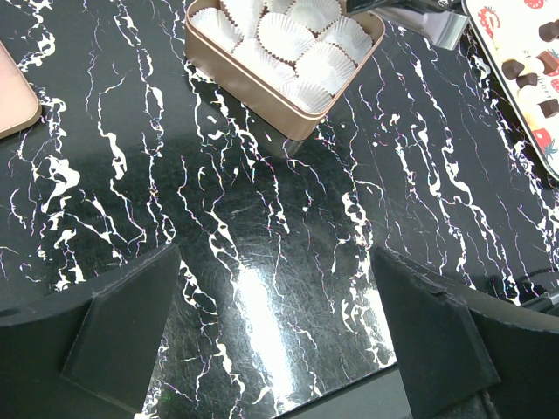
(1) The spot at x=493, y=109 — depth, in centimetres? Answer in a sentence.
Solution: The range from the camera to the spot at x=493, y=109 is 51.9cm.
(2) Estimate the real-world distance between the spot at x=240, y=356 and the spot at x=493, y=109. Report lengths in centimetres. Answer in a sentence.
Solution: As the crow flies, the spot at x=240, y=356 to the spot at x=493, y=109 is 50.9cm.
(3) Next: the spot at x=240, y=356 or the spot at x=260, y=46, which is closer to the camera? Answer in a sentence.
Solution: From the camera's viewpoint, the closer of the spot at x=240, y=356 and the spot at x=260, y=46 is the spot at x=240, y=356.
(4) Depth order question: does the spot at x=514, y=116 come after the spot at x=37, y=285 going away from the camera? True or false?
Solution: True
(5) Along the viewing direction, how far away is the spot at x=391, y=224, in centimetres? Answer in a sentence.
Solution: In this image, the depth of the spot at x=391, y=224 is roughly 42.3cm.
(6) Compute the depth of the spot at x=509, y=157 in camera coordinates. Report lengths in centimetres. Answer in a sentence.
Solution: In this image, the depth of the spot at x=509, y=157 is roughly 50.4cm.
